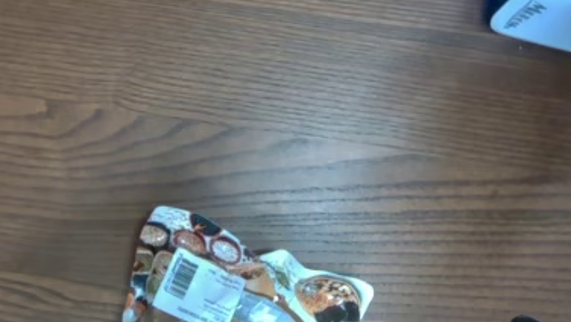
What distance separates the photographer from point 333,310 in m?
0.317

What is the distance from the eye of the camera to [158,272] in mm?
302

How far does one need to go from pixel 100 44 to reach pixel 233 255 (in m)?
0.178

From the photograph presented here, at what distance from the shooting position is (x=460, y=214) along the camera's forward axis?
0.362 meters

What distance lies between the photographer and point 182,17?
0.354m

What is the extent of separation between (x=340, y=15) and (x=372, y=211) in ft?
0.472

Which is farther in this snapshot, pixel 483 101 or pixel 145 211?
pixel 483 101

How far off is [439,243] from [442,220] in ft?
0.053

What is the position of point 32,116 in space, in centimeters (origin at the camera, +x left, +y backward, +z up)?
(18.0, -33.3, 3.2)

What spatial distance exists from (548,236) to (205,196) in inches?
9.64

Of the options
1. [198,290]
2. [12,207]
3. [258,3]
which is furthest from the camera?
[258,3]

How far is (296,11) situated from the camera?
36.4cm

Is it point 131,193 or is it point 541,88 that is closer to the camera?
point 131,193

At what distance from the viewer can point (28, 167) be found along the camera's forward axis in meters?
0.329

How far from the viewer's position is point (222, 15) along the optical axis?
0.357 metres

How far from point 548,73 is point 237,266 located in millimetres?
267

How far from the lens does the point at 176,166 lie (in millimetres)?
342

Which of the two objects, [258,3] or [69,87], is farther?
[258,3]

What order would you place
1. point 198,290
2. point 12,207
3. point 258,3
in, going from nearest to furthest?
point 198,290 → point 12,207 → point 258,3

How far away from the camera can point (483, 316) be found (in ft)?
1.168

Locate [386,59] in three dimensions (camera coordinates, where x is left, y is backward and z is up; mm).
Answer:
(-72, -368, 73)

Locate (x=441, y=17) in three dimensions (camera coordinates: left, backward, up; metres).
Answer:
(-0.113, -0.377, 0.105)
